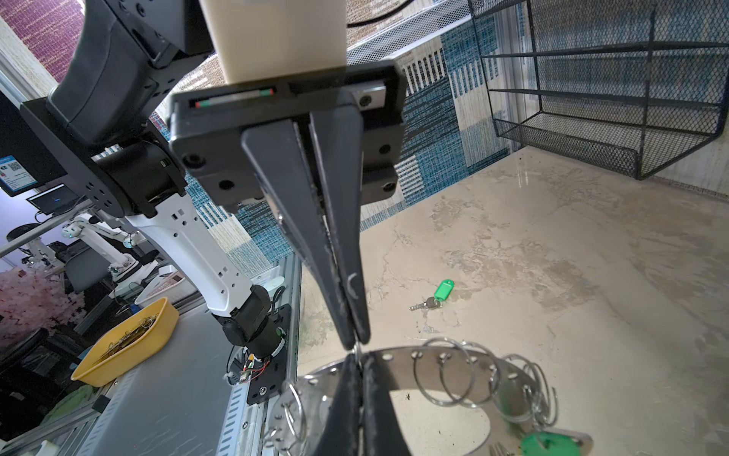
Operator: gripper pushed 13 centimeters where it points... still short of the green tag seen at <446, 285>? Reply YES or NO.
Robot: YES
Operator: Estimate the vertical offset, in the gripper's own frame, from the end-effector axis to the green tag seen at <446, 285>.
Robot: down 21.2 centimeters
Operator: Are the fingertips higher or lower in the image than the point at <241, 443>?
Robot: higher
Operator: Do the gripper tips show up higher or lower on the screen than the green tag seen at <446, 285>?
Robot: lower
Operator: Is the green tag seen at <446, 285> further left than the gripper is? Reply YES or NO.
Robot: NO
